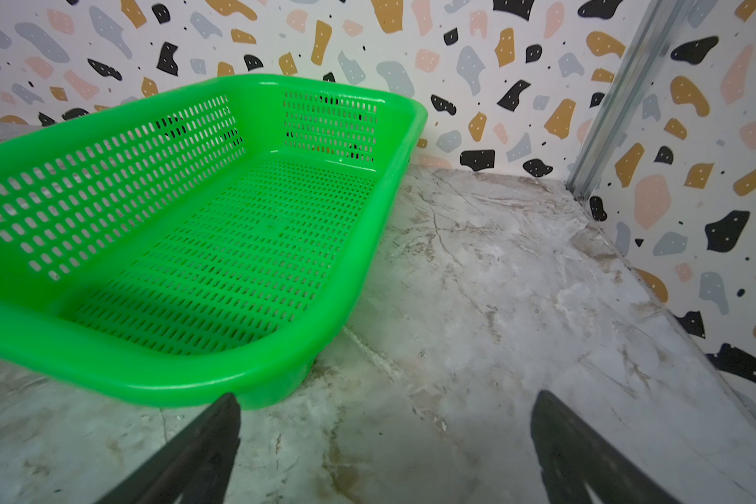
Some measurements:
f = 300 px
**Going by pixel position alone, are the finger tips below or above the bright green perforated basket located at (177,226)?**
below

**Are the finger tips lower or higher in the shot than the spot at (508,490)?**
higher

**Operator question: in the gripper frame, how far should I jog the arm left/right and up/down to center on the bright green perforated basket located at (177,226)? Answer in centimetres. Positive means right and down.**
[-21.8, 3.8]

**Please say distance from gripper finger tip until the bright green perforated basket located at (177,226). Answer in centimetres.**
30.7

